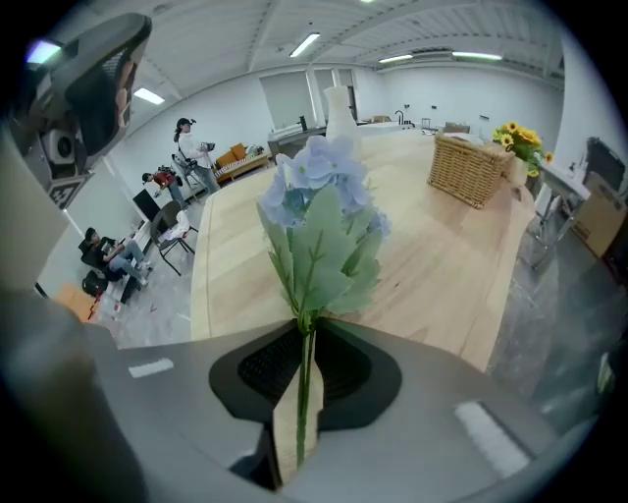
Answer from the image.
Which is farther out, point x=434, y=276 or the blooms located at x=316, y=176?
point x=434, y=276
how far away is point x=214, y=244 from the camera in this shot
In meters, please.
0.264 meters
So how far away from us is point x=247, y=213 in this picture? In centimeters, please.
31.4 centimeters
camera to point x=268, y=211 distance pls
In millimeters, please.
98 millimeters
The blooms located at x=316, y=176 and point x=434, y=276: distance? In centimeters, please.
15.2 centimeters
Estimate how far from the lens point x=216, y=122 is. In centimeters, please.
300.4 centimeters
